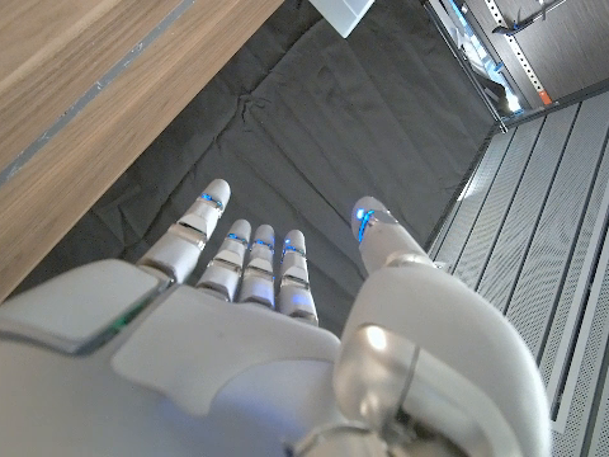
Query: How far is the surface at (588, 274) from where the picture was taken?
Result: approx. 124.8 centimetres
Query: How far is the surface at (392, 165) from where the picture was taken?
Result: approx. 97.6 centimetres
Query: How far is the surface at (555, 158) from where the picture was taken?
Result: approx. 178.9 centimetres
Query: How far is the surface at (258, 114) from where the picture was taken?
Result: approx. 75.5 centimetres
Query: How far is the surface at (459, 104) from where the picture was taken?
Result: approx. 110.2 centimetres
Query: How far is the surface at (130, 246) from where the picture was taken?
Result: approx. 62.2 centimetres
